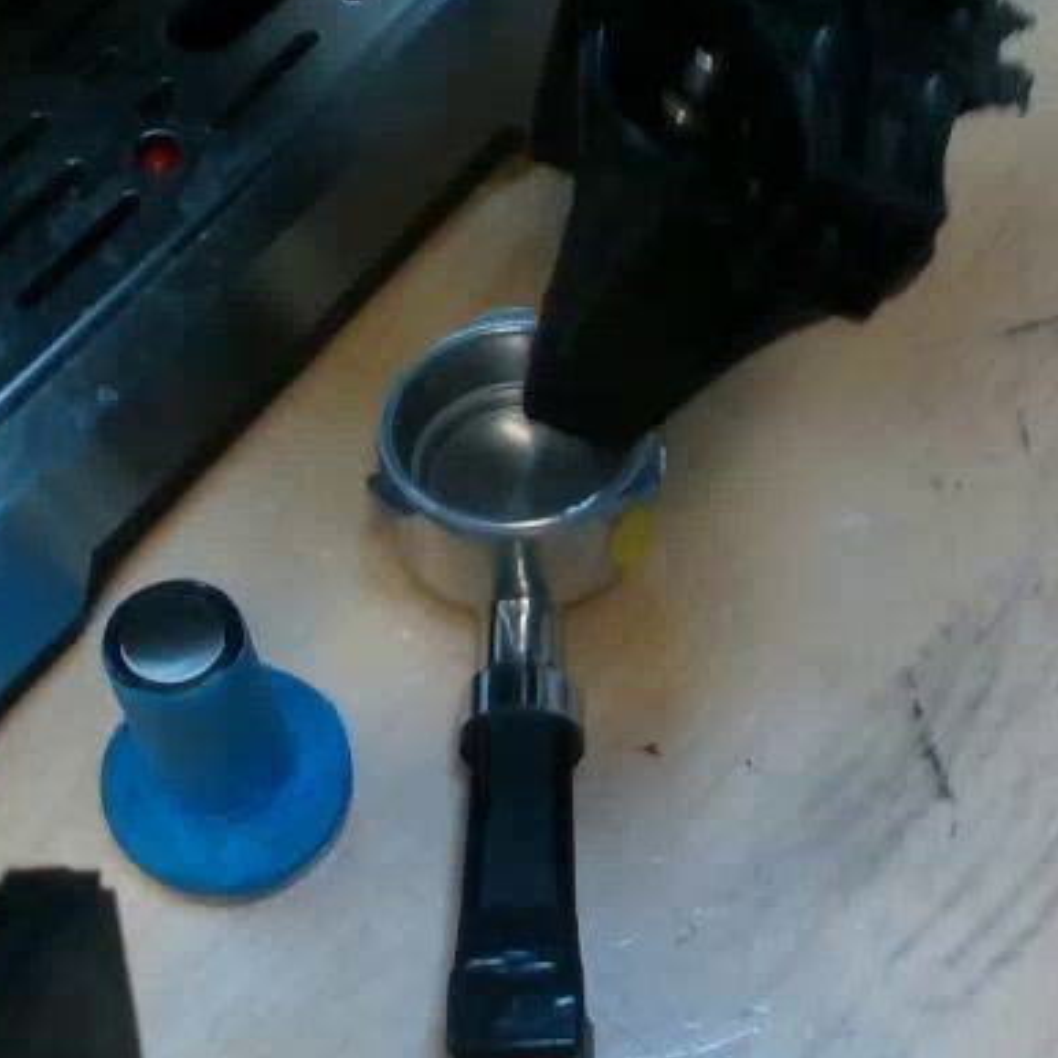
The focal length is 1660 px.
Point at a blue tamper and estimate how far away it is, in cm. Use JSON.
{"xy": [223, 735], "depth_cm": 30.4}
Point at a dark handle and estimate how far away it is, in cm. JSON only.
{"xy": [519, 831], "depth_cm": 32.3}
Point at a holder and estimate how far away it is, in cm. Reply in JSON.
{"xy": [513, 681], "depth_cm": 34.0}
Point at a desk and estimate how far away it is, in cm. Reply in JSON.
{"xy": [1020, 609], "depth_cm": 37.9}
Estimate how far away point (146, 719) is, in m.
0.294
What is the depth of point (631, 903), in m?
0.342
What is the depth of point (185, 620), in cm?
29.3
